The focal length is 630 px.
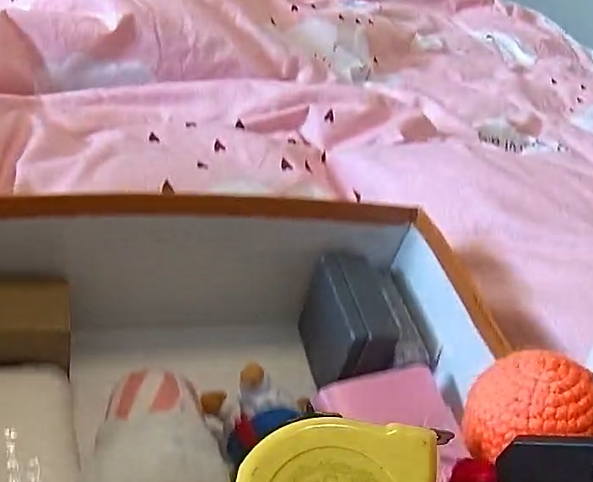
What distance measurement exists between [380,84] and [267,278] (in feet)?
1.543

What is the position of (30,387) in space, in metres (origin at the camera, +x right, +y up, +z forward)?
(-0.155, -0.079, 0.334)

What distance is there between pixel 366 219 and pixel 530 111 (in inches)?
23.99

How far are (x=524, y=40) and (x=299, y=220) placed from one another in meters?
1.087

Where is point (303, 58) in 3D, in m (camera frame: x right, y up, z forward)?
(0.006, 0.228, 0.761)

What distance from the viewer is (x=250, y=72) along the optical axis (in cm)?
71.9

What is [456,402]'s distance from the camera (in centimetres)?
38.2

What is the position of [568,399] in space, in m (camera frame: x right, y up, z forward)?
(0.074, -0.041, 0.155)

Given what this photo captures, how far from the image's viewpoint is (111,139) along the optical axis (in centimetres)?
53.1

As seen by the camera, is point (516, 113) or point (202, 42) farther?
point (516, 113)

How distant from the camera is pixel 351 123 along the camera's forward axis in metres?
0.656

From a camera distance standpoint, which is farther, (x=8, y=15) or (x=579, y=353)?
(x=8, y=15)

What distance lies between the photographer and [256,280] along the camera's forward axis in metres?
0.433

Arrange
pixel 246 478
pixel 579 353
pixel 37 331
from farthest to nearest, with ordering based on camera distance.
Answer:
pixel 579 353 → pixel 37 331 → pixel 246 478

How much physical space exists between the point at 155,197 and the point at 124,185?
0.434 feet

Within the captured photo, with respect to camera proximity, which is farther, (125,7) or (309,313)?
(125,7)

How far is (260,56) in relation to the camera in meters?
0.733

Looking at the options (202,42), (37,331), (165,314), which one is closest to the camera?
(37,331)

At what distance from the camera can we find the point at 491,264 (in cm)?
45.0

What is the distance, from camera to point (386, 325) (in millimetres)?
387

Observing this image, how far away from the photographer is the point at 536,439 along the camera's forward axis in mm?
146

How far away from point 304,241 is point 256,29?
1.383 ft

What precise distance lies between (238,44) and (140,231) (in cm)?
41.6
